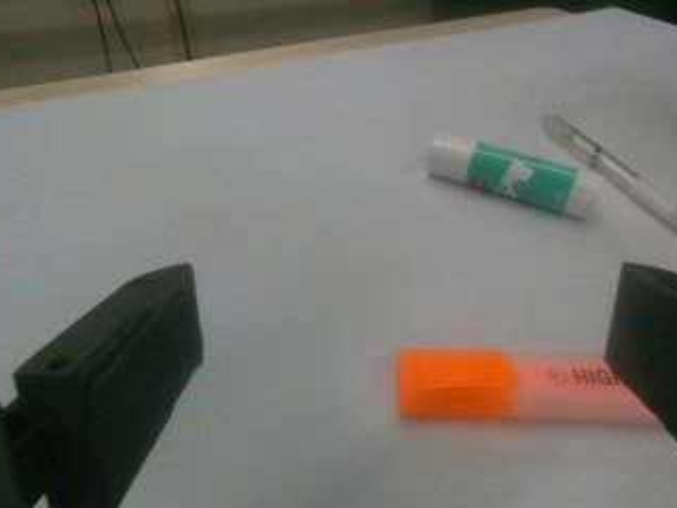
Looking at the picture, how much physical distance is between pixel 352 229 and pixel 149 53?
1397 millimetres

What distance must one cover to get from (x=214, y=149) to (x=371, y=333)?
179 mm

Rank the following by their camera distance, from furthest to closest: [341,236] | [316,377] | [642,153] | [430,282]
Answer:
[642,153], [341,236], [430,282], [316,377]

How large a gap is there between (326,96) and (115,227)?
0.200 meters

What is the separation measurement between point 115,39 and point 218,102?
1.204m

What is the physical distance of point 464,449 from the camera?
0.518ft

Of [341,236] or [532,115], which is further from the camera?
[532,115]

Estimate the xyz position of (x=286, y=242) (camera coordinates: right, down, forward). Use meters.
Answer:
(-0.026, -0.006, 0.238)

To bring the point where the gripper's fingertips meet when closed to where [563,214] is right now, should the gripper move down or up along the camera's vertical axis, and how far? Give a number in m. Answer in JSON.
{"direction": "up", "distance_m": 0.030}

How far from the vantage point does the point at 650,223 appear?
9.89 inches

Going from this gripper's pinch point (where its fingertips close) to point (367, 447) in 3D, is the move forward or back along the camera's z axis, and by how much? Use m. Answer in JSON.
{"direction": "forward", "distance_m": 0.046}

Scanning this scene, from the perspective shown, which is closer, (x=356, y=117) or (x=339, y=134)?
(x=339, y=134)

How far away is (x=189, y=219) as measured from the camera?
0.252 metres

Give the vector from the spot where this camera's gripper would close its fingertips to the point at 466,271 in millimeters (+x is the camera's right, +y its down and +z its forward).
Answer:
(48, 1, 109)

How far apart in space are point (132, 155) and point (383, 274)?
18.8 centimetres

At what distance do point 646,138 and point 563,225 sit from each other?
5.67 inches

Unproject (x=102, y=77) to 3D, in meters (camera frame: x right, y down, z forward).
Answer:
(-0.227, -0.170, 0.449)

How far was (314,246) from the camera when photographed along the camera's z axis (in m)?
0.235

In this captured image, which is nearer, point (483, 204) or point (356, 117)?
point (483, 204)

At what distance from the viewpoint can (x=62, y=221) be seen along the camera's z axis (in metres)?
0.250

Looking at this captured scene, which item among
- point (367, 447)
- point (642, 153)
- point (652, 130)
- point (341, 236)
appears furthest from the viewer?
point (652, 130)

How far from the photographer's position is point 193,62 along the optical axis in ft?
1.578

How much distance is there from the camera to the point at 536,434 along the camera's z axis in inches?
6.35

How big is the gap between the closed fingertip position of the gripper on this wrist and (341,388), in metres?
0.078

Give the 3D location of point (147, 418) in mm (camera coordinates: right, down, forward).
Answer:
(-30, 26, 73)

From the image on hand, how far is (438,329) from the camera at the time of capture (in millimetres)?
196

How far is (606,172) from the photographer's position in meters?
0.284
